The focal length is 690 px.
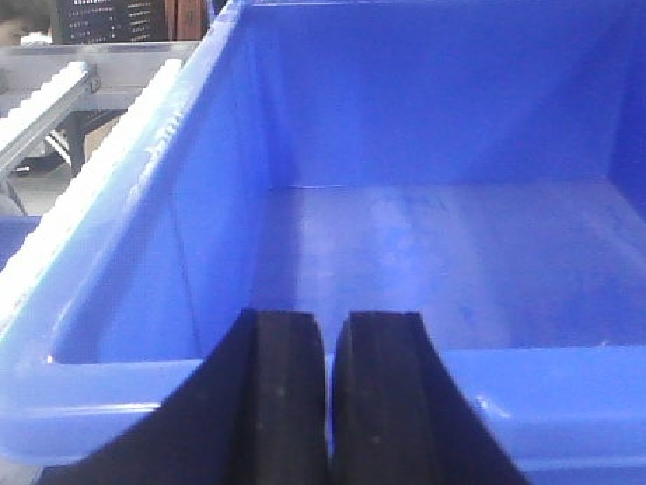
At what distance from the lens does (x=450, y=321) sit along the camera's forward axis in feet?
1.509

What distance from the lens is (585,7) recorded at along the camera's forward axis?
1.861ft

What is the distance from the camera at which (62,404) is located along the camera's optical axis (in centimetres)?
16.2

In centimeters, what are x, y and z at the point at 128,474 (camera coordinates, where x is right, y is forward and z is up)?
(-2.0, 7.2, -2.3)

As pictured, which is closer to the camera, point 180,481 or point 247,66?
point 180,481

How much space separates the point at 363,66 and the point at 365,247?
6.24 inches

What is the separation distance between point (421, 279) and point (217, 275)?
0.560 feet

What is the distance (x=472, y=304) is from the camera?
47.4 centimetres

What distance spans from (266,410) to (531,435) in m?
0.081

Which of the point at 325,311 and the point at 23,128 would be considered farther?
the point at 23,128

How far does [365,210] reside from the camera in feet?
1.937

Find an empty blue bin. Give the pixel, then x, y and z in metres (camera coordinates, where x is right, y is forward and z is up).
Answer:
(465, 244), at (0.111, 0.542, -0.001)

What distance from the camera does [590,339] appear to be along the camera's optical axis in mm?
439

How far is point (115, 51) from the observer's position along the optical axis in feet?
3.514

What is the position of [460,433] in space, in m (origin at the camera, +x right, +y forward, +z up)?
(0.017, 0.087, -0.023)

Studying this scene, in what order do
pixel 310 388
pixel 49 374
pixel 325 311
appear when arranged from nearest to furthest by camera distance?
pixel 310 388
pixel 49 374
pixel 325 311

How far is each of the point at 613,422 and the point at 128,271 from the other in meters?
0.157

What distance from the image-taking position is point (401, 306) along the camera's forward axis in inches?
18.65
